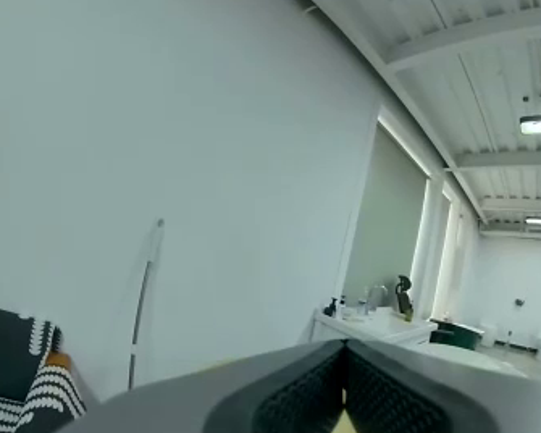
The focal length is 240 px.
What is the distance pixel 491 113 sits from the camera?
1.506 metres

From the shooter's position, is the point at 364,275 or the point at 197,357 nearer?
the point at 197,357

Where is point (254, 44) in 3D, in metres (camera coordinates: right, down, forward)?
(-0.124, -0.858, 1.127)

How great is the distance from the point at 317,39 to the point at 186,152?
106.8 centimetres

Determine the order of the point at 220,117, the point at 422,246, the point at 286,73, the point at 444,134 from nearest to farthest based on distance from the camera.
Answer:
the point at 220,117 < the point at 286,73 < the point at 444,134 < the point at 422,246

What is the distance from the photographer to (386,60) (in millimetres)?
1432

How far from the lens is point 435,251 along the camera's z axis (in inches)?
96.78

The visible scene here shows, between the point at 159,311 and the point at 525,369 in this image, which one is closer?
the point at 159,311

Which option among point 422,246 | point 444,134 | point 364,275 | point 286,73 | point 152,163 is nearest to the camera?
point 152,163

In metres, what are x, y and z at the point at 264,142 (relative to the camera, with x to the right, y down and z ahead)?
(-0.039, -0.357, 1.195)

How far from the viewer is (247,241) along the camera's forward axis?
1.174m

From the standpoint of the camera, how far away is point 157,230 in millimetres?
973

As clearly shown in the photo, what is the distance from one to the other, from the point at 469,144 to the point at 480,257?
9.087ft

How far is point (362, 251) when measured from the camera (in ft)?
5.797

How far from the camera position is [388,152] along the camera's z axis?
193.1 centimetres

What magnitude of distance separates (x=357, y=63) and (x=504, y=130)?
1628 millimetres

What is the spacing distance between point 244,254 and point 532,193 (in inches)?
159.53

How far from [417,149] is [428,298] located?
1808 millimetres

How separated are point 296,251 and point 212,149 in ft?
2.171

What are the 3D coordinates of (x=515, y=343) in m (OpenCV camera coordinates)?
(4.195, 2.340, 2.578)

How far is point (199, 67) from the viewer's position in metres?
1.009

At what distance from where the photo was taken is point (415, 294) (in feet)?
7.539

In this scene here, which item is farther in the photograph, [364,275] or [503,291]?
[503,291]
